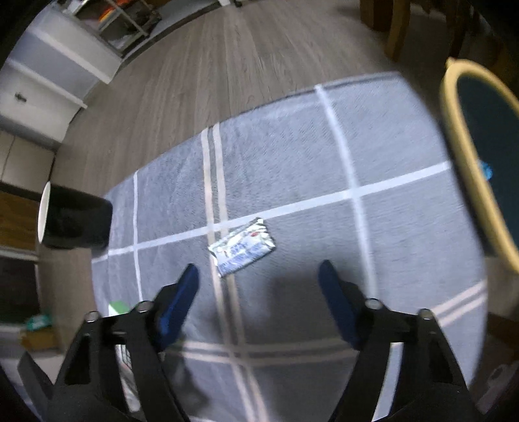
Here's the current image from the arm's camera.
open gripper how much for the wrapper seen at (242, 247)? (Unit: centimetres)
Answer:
About 3 centimetres
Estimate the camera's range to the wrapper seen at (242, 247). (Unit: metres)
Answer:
About 0.16 metres
